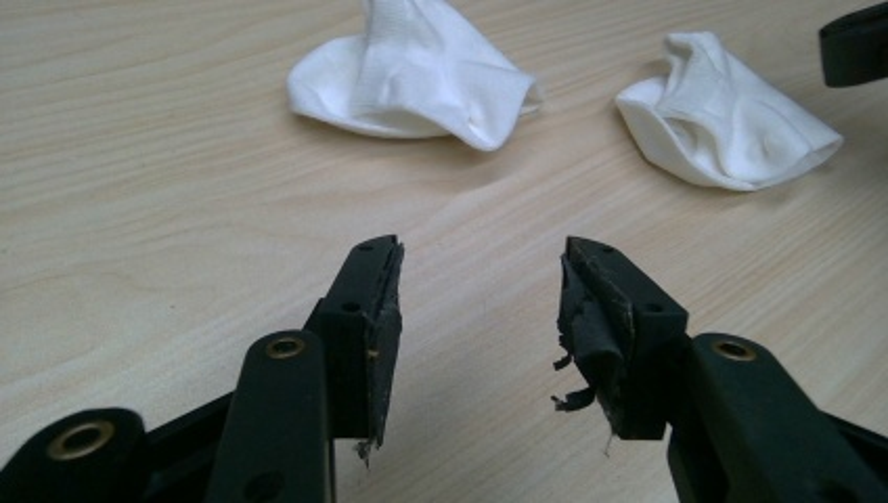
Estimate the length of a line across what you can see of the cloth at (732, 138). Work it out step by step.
Physical size ≈ 7.8 cm
Opposite edges: (656, 77), (784, 179)
Size in the image = sqrt((784 - 656)^2 + (179 - 77)^2) = 164 px
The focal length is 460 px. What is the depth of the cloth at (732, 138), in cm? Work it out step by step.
Distance = focal length * physical size / size in the image = 460 * 7.8 / 164 = 21.9 cm
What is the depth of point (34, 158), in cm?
15.7
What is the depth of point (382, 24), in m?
0.190
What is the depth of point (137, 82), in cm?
18.5
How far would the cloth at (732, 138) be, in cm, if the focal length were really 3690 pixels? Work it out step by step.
Distance = focal length * physical size / size in the image = 3690 * 7.8 / 164 = 175.5 cm
